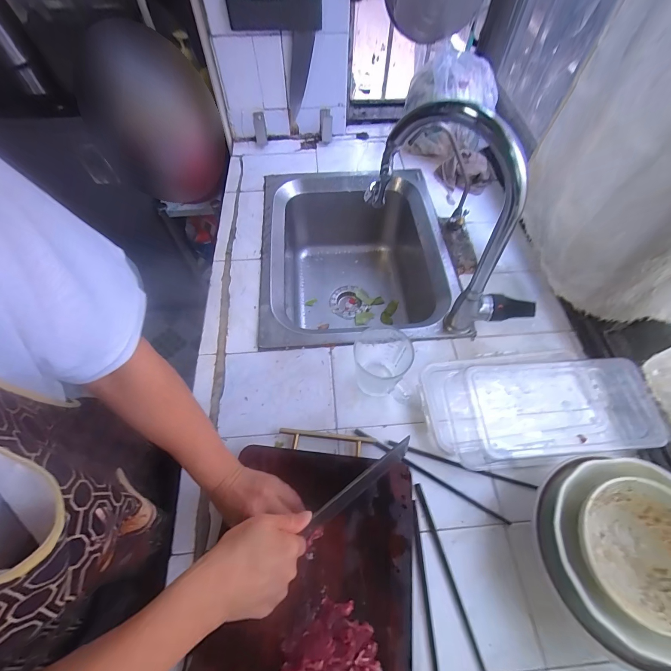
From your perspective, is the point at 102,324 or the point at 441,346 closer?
the point at 102,324

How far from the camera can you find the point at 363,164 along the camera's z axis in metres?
0.87

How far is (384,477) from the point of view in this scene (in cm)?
46.7

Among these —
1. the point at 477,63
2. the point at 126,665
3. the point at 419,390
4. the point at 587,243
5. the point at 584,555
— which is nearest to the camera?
the point at 126,665

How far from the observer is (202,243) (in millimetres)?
1195

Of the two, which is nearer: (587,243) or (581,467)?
(581,467)

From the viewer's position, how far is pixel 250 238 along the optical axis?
72.8 cm

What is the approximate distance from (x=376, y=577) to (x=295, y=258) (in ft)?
2.52

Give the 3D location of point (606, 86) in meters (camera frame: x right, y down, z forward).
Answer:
(0.386, -0.355, 0.477)

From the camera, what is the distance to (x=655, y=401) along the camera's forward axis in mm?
485

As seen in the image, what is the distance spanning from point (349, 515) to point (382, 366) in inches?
9.34

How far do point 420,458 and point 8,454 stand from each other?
1.517 ft

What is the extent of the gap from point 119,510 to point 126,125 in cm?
140.9

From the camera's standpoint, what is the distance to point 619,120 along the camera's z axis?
1.598 feet

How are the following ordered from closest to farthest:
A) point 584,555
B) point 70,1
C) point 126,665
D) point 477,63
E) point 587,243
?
point 126,665
point 584,555
point 587,243
point 477,63
point 70,1

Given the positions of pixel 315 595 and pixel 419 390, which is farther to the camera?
pixel 419 390

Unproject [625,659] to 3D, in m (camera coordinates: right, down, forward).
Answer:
(0.299, 0.334, 0.346)

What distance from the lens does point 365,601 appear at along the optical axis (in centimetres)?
40.2

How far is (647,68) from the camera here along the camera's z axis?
0.42 metres

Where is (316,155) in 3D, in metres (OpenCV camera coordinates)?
(-0.049, -0.477, 0.887)

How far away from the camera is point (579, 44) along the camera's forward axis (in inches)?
30.01

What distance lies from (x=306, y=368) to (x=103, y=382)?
0.32 metres

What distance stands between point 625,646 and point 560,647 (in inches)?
3.08
